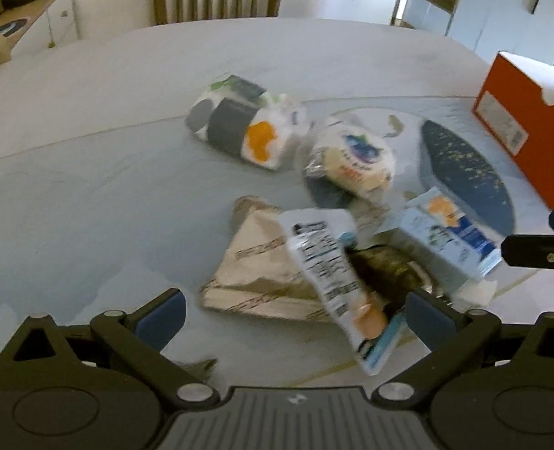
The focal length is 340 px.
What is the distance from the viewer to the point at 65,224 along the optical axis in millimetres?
253

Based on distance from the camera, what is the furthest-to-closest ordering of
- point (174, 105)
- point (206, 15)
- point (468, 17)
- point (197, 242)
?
point (468, 17) > point (206, 15) > point (174, 105) > point (197, 242)

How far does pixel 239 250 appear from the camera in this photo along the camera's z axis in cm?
21.9

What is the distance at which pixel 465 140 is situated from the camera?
1.227 ft

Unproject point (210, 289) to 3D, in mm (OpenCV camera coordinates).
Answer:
(-43, 42, 219)

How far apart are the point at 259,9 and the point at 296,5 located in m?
0.157

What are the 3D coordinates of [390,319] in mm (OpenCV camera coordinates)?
(75, 64, 215)

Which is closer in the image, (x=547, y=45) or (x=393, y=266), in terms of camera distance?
(x=393, y=266)

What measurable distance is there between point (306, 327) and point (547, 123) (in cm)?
35.2

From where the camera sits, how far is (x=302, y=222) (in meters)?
0.208

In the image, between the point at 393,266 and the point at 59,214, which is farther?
the point at 59,214

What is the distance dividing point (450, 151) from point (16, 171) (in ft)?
1.590

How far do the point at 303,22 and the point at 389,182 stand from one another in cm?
43.9

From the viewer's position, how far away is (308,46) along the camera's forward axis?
0.484 metres

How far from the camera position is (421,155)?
0.344 metres

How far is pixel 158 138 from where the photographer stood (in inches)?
12.76

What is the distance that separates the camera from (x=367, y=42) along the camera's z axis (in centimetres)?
52.3

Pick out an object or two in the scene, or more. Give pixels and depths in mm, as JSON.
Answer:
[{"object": "grey table", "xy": [94, 161], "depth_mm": 299}, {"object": "beige wrapper", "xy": [254, 275], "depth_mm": 208}, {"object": "dark green packet", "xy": [387, 271], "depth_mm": 208}, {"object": "white printed sachet", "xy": [327, 271], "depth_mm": 203}]
